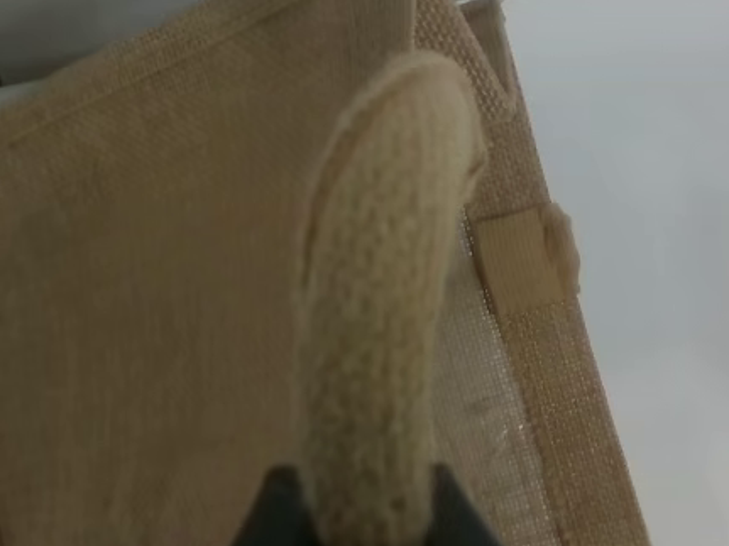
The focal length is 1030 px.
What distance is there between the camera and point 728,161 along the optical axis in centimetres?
47.0

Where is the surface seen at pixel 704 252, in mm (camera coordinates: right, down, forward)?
(148, -9, 458)

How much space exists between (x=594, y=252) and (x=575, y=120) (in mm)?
61

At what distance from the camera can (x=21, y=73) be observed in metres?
0.465

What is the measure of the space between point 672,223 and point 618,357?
2.62 inches

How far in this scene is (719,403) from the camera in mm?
442

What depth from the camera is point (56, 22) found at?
43.1 cm

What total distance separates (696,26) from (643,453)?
7.83 inches

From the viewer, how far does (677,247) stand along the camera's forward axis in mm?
457

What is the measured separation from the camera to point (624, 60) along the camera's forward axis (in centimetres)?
47.6

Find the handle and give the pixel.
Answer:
(378, 301)

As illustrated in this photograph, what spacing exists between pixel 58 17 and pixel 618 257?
258 millimetres

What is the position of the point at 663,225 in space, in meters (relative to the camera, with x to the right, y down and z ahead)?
(0.131, -0.021, 0.459)

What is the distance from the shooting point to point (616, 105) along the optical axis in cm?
47.0

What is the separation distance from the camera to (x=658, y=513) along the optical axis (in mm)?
426
